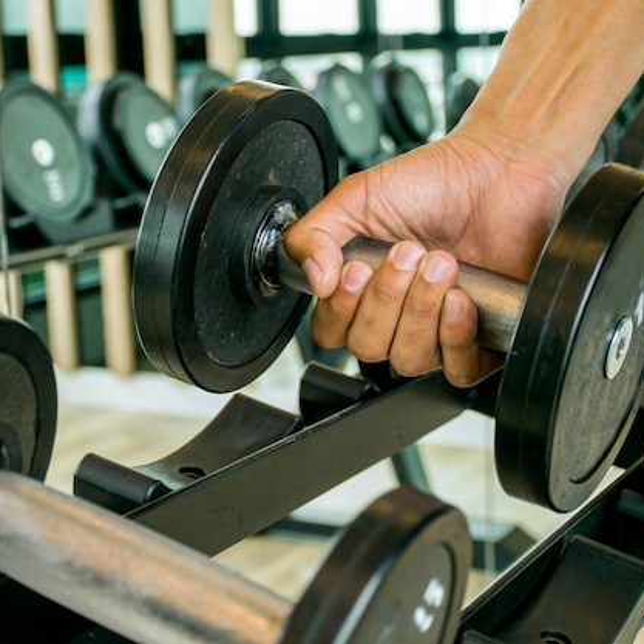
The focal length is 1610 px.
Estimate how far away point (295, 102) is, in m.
0.81
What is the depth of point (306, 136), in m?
0.85
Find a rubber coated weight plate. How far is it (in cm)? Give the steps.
Location: (586, 335)
Opposite edges: (536, 502), (641, 172)
Apparent size = √((641 - 536)² + (502 - 172)²) = 346 px
Actual size ≈ 15.3 cm
Depth = focal length × actual size / apparent size = 1610 × 15.3 / 346 = 71.2 cm
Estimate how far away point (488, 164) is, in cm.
88.6
